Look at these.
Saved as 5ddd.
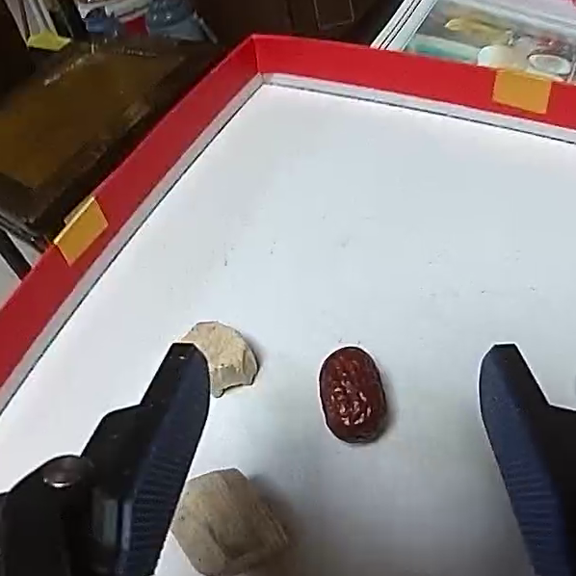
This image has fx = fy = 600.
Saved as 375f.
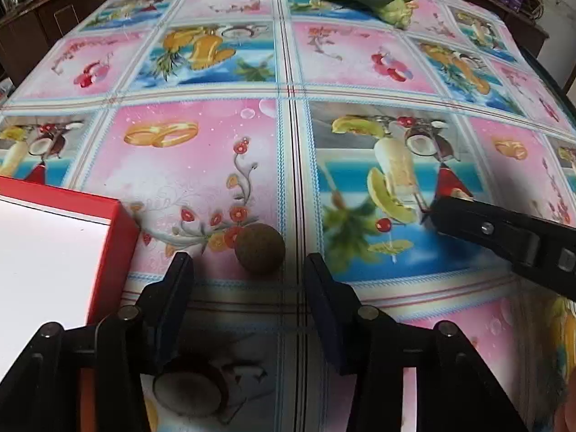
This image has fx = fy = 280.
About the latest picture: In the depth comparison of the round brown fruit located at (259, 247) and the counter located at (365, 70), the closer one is the round brown fruit.
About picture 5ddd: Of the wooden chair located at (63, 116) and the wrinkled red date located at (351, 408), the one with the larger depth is the wooden chair.
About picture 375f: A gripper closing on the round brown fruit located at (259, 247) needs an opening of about 2 centimeters.
